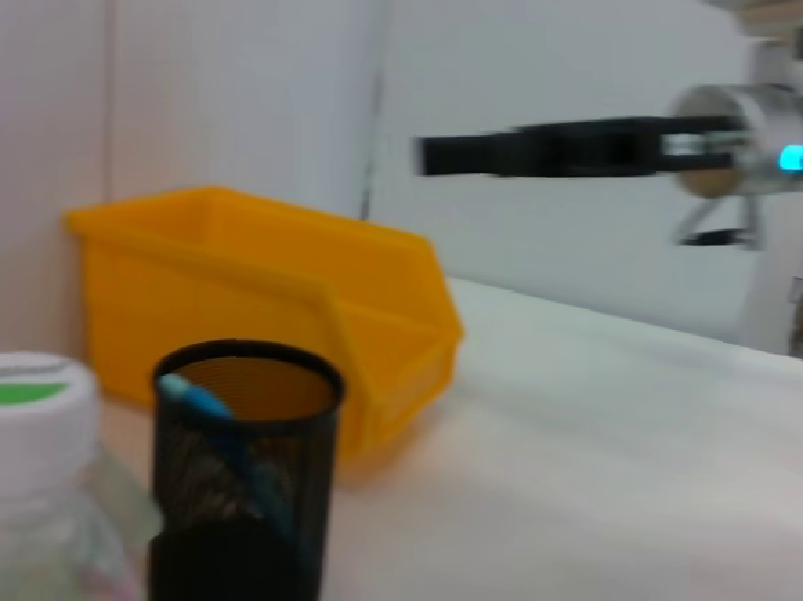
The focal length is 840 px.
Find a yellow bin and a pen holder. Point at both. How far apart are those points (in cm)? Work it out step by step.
Yellow bin: at (209, 263), depth ≈ 47.5 cm
Pen holder: at (242, 482), depth ≈ 33.8 cm
Gap across the image ≈ 10.0 cm
Depth gap = 47.5 - 33.8 = 13.7 cm
Total distance = √(gap across the image² + depth gap²) = √(10.0² + 13.7²) = 17.0 cm
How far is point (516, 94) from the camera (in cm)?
85.0
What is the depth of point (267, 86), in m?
0.691
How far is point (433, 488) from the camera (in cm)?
48.9
